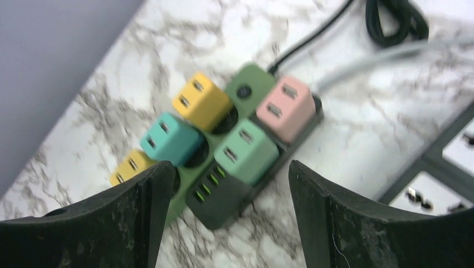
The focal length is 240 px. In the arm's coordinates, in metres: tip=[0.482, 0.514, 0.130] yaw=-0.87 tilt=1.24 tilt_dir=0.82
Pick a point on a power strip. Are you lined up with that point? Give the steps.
Power strip: pixel (431, 191)
Going straight down, the gripper lands at: (262, 184)
Error right in the image ≈ 0.120 m
Error up in the image ≈ -0.015 m
Image right, in the arm's axes = (cos(yaw), sin(yaw)) = (cos(-0.87), sin(-0.87)) = (0.645, -0.764)
Image up, in the arm's axes = (-sin(yaw), cos(yaw)) = (0.764, 0.645)
Move = error right × image right + error up × image up = 0.120 × (0.645, -0.764) + (-0.015) × (0.764, 0.645) = (0.066, -0.101) m
Target = tip + move = (0.482, 0.514) + (0.066, -0.101) = (0.548, 0.413) m
Length of the move = √(0.066² + (-0.101)²) = 0.121 m
Lined up (within 0.02 m)? 0.121 ≥ 0.02, so no
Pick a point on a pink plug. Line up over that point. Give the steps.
Pink plug: pixel (287, 109)
Going straight down, the gripper lands at: (262, 184)
Error right in the image ≈ 0.033 m
Error up in the image ≈ 0.049 m
Image right, in the arm's axes = (cos(yaw), sin(yaw)) = (cos(-0.87), sin(-0.87)) = (0.645, -0.764)
Image up, in the arm's axes = (-sin(yaw), cos(yaw)) = (0.764, 0.645)
Move = error right × image right + error up × image up = 0.033 × (0.645, -0.764) + 0.049 × (0.764, 0.645) = (0.059, 0.006) m
Target = tip + move = (0.482, 0.514) + (0.059, 0.006) = (0.541, 0.520) m
Length of the move = √(0.059² + 0.006²) = 0.059 m
Lined up before moving (within 0.02 m)? 0.059 ≥ 0.02, so no
